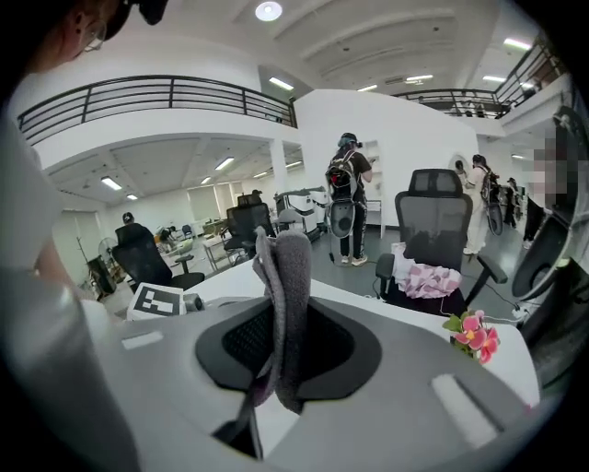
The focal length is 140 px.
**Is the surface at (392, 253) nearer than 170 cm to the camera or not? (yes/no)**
Yes.

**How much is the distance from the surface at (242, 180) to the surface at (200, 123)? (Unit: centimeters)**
373.5 cm.

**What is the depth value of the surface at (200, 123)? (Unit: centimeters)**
176.0 cm.

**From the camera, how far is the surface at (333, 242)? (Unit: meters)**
2.594 m.

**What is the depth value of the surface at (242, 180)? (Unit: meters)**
5.447 m.

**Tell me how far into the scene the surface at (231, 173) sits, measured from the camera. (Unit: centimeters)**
490.9 cm.

